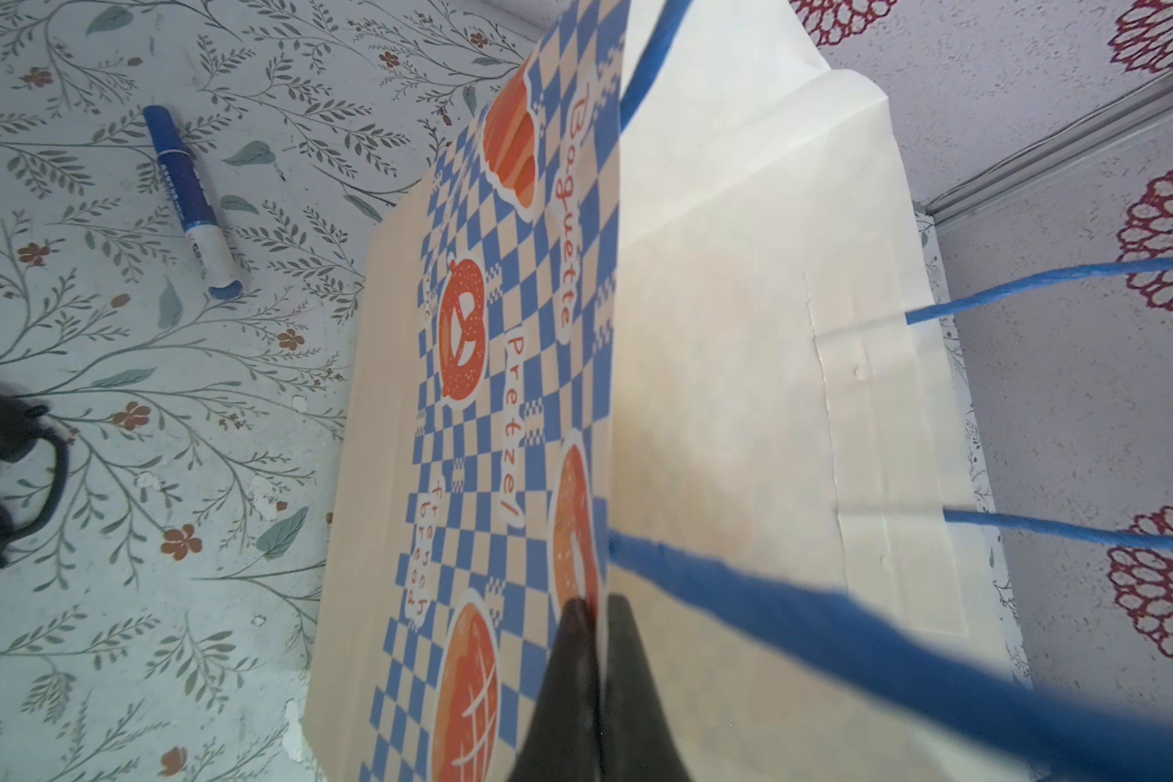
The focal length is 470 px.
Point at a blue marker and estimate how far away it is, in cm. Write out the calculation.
Pixel: (203, 230)
Edges: (150, 105), (231, 298)
Span in the image = sqrt((231 - 150)^2 + (298 - 105)^2) = 209 px
Physical span: about 13.6 cm
Depth = focal length * physical span / span in the image = 470 * 13.6 / 209 = 30.6 cm
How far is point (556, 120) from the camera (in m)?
0.12
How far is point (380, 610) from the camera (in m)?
0.19
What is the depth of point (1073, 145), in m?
0.64
